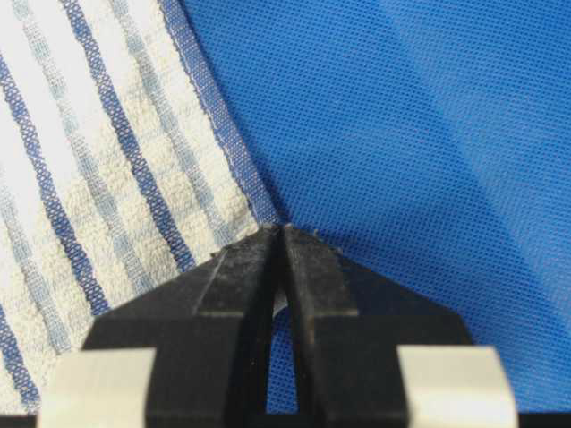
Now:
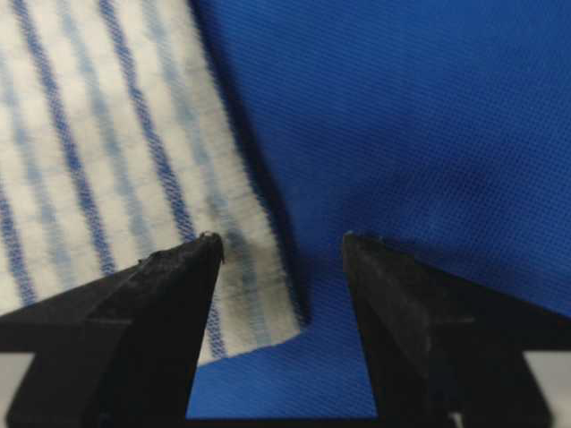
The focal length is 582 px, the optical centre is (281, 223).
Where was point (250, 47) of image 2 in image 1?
out of view
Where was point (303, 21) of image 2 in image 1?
out of view
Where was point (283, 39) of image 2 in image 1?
out of view
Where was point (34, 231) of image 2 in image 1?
out of view
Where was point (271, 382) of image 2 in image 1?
out of view
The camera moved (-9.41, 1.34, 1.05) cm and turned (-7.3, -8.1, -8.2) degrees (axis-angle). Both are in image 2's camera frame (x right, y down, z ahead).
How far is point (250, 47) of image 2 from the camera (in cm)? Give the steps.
Same point in image 1: out of view, so can't triangulate
Estimated depth ~ 16.7 cm
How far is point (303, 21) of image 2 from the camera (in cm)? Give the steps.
Same point in image 1: out of view, so can't triangulate
Estimated depth ~ 16.4 cm
